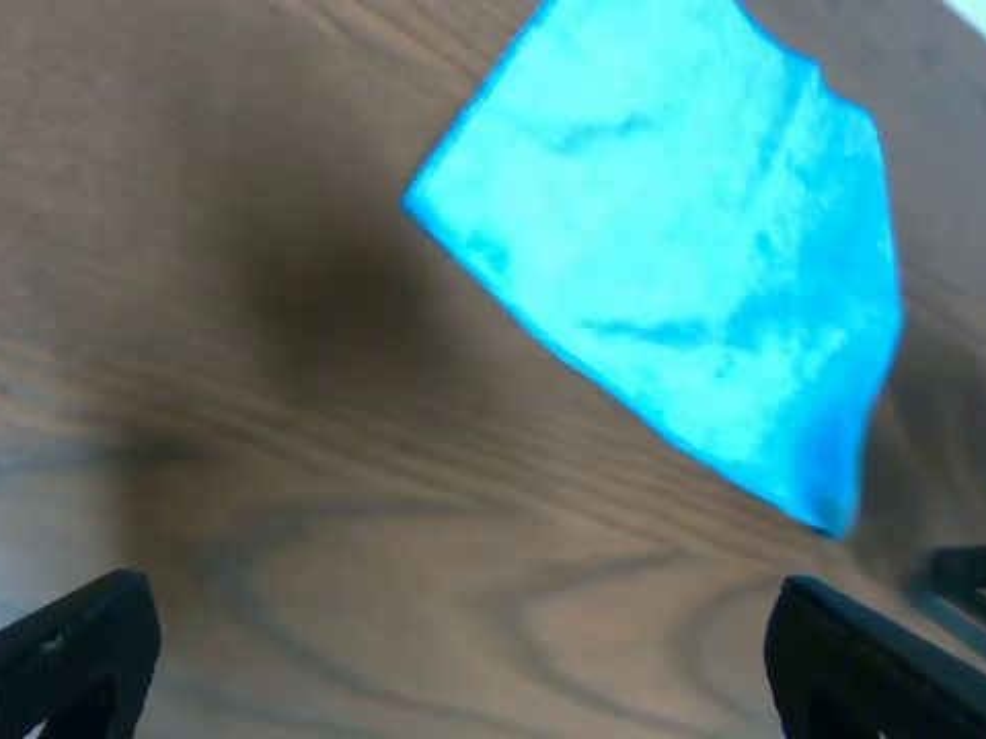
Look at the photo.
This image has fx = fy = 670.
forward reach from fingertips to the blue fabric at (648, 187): 11.2 inches
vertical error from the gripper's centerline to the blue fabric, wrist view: Up by 0.2 inches
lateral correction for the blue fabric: Right by 4.0 inches
